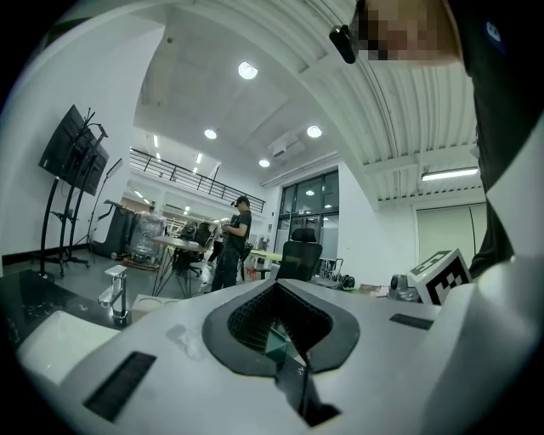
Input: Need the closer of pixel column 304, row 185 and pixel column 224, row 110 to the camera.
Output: Pixel column 224, row 110
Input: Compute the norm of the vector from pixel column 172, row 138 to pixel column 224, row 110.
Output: 9.6 feet
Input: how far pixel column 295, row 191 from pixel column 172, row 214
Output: 20.1 feet
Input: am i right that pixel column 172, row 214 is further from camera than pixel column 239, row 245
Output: Yep
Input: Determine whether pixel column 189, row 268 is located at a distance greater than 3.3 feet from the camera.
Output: Yep
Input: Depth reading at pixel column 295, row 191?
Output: 20.8 feet
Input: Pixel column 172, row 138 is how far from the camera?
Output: 14.9 feet
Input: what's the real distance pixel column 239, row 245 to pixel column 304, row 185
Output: 17.2 feet
